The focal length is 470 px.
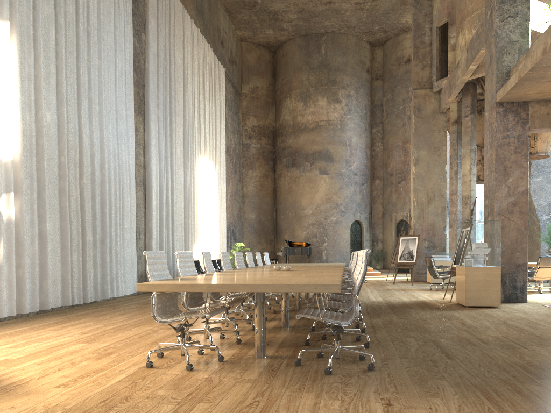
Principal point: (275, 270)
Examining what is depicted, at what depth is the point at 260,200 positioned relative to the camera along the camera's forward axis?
24.2 metres

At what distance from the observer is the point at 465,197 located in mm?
15071

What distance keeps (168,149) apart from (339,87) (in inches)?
493

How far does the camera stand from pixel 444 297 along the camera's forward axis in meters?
9.96

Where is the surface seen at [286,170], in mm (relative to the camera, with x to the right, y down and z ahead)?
(556, -5025, 23829)

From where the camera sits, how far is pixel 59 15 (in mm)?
8257

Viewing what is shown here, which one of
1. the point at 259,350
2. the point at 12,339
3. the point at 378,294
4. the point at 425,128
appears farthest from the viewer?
the point at 425,128

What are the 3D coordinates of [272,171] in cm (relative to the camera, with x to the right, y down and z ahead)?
(-18, -517, 2479)

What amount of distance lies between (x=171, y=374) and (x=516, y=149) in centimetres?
815

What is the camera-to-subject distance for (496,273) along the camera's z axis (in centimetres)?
831

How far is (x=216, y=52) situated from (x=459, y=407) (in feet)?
62.0

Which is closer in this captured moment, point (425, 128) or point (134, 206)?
point (134, 206)

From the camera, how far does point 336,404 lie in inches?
121

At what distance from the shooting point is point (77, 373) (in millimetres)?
3953

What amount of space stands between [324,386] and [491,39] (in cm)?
882

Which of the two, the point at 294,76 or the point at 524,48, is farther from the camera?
the point at 294,76

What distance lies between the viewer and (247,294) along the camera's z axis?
5.99 meters

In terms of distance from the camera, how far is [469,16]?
12.9 metres

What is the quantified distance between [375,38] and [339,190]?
7.79 meters

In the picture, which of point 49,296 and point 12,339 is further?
point 49,296

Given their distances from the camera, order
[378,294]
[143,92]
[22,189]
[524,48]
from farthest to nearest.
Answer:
[143,92] > [378,294] > [524,48] > [22,189]

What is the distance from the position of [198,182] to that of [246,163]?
8.16 meters

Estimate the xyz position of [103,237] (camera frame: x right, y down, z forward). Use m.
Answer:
(-3.55, -0.68, 9.76)
